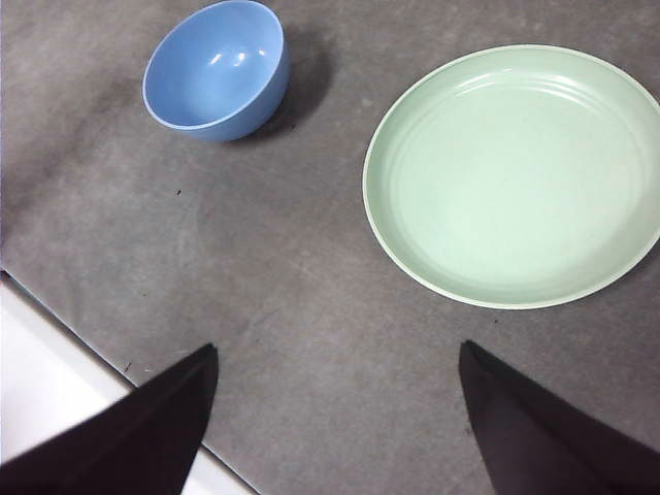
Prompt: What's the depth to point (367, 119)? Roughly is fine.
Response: 397 mm

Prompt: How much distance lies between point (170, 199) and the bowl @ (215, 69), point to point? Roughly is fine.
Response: 133 mm

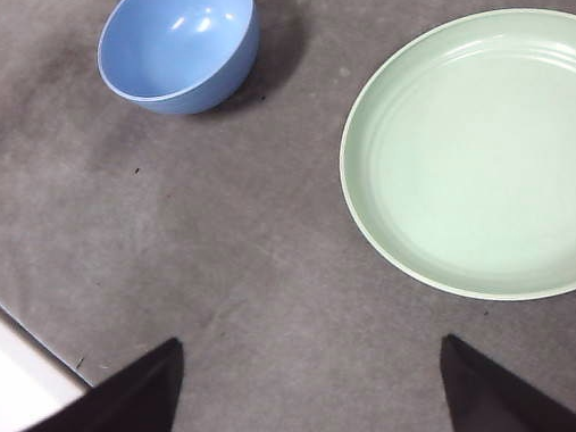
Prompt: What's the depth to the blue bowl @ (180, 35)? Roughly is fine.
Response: 459 mm

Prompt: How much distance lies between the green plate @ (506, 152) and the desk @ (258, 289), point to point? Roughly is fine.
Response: 190 mm

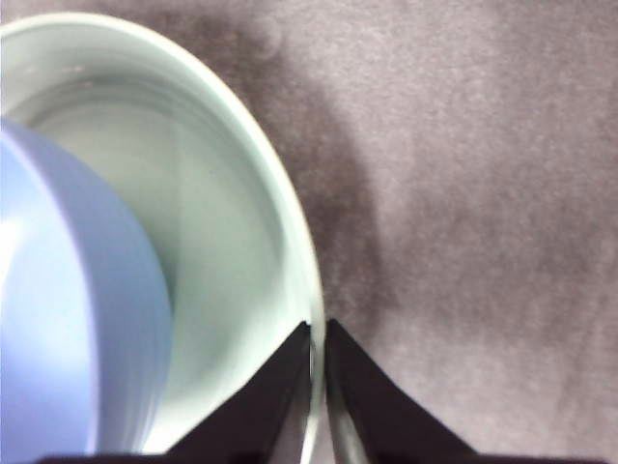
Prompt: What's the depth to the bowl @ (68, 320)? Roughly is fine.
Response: 167 mm

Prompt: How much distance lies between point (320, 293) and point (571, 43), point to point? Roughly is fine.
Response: 97 mm

